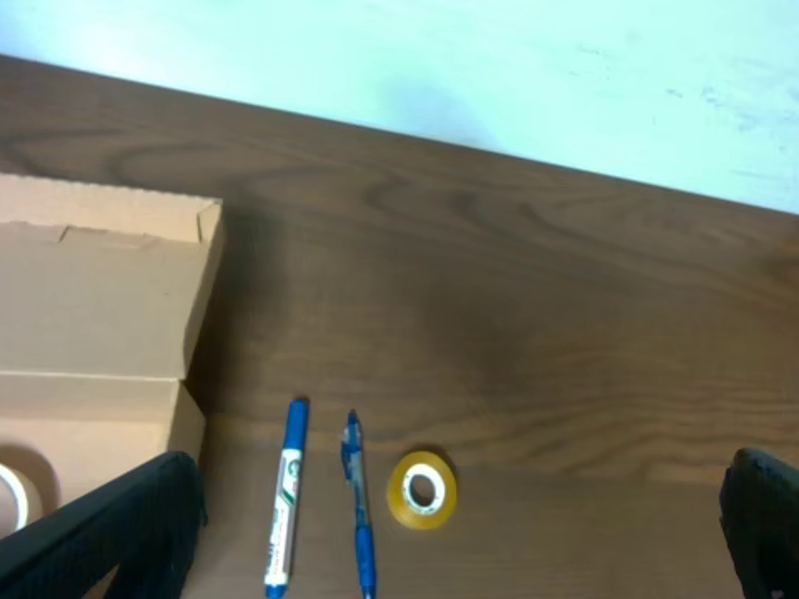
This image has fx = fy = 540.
Query: What does the arm have to do, in the gripper's frame, to bring its fingertips to the blue pen @ (280, 534) (inches)? Use signs: + is right and up and forward.
Result: (-5.1, -9.8, 8.3)
Query: What is the current distance between the fingertips and the yellow tape roll (inches)?
Result: 13.7
